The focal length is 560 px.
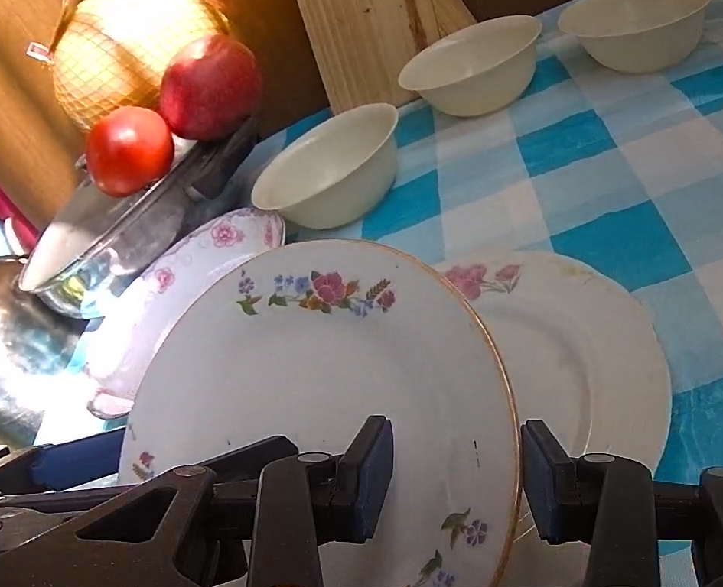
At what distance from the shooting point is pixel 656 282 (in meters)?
0.22

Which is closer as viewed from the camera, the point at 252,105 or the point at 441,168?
the point at 441,168

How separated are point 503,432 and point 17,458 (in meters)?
0.18

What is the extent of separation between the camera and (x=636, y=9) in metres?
0.36

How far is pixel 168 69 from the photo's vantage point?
0.41 metres

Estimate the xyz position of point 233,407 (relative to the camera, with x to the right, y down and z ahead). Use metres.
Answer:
(-0.047, 0.041, 0.203)

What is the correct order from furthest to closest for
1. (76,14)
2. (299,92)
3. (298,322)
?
(299,92), (76,14), (298,322)

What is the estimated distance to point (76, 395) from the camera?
448 mm

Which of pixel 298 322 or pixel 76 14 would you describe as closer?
pixel 298 322

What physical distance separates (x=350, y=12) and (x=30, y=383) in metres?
0.46

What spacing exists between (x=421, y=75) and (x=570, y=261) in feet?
0.87

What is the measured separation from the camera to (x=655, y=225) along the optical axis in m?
0.24

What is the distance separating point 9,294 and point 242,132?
312 millimetres

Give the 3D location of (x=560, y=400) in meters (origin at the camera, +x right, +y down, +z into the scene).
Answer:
(0.072, 0.039, 0.197)

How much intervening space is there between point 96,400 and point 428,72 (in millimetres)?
351

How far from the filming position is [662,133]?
287 mm

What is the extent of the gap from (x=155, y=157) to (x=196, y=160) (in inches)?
1.93

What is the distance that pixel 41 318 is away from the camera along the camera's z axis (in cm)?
53.0

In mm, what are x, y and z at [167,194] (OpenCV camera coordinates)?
(-156, -78, 435)

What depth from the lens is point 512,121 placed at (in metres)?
0.38

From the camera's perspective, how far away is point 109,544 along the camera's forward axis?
6.7 cm

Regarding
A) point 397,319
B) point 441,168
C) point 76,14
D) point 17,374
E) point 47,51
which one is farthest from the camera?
point 17,374
